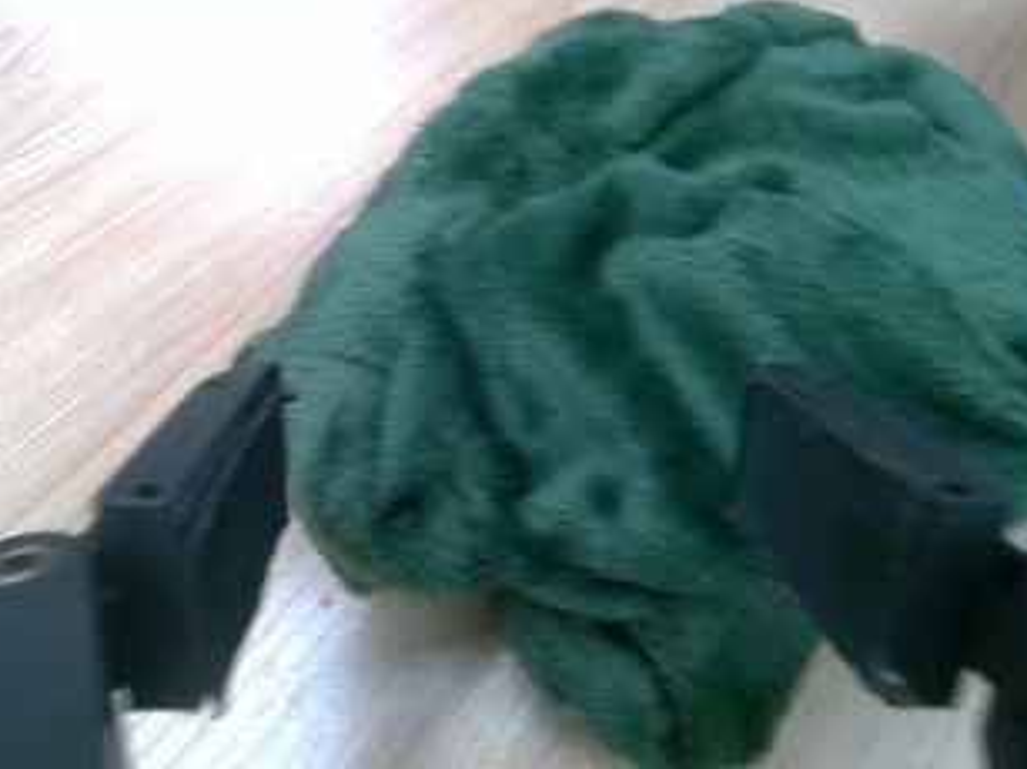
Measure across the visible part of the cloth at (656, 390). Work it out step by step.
True size ≈ 14.5 cm
Endpoints: (360, 587), (1023, 147)
Size in the image = sqrt((1023 - 360)^2 + (587 - 147)^2) = 796 px
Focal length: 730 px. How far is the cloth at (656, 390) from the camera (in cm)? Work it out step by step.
Distance = focal length * true size / size in the image = 730 * 14.5 / 796 = 13.3 cm
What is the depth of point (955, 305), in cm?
11.5
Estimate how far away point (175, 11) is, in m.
0.248
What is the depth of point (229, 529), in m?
0.075
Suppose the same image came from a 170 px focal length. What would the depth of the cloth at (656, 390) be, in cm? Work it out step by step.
Distance = focal length * true size / size in the image = 170 * 14.5 / 796 = 3.1 cm
